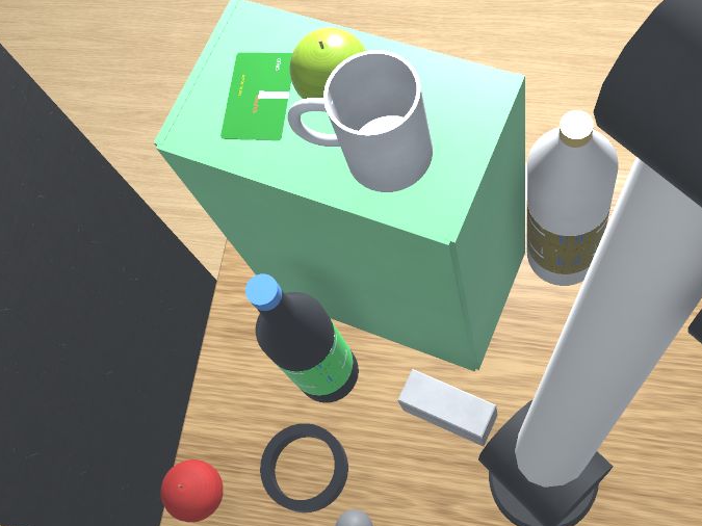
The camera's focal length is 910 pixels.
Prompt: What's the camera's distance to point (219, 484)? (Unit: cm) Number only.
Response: 104.1

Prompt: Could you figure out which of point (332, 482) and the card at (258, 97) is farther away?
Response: point (332, 482)

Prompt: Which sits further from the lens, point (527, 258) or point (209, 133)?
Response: point (527, 258)

